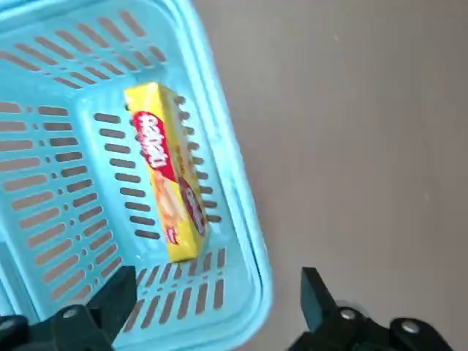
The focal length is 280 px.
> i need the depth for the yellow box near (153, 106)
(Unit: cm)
29.9 cm from the camera.
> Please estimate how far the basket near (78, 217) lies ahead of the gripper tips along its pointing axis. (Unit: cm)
Roughly 18.1 cm ahead of the tips.
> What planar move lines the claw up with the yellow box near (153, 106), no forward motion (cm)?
Just 8.0 cm left and 10.9 cm up.
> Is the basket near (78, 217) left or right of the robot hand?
That's left.
